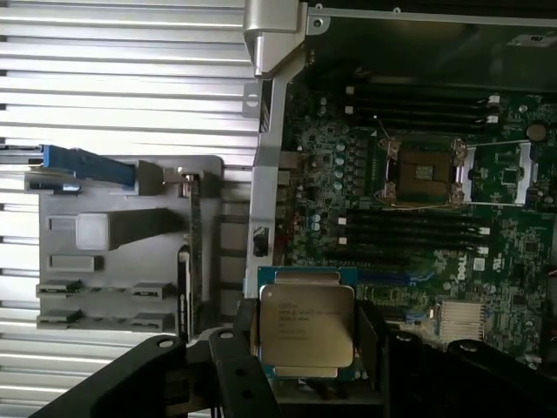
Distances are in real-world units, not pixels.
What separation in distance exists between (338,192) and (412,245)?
0.325 feet

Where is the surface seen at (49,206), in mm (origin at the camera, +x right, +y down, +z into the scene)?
(-271, -7, 403)

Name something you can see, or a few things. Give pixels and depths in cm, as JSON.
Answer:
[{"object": "cpu", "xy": [306, 325], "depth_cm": 14.4}]

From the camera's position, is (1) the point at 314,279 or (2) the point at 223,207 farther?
(2) the point at 223,207

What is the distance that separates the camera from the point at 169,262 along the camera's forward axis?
0.396 metres

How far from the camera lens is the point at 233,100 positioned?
396 millimetres

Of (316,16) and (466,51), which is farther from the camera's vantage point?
(466,51)

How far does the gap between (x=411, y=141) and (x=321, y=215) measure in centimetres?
12.5

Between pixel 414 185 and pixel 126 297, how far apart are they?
0.348 m

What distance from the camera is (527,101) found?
0.363 meters

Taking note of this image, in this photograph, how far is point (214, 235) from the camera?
39.8 centimetres

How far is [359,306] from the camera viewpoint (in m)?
0.141

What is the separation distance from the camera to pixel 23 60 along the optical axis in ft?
1.337

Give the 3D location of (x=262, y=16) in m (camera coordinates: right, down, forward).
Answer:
(-0.010, -0.128, 0.221)

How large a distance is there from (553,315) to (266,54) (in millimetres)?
401

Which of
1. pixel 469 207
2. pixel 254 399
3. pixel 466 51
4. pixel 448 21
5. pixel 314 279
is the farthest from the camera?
pixel 469 207

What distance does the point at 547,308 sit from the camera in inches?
14.48

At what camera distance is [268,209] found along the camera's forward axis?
22.6 cm
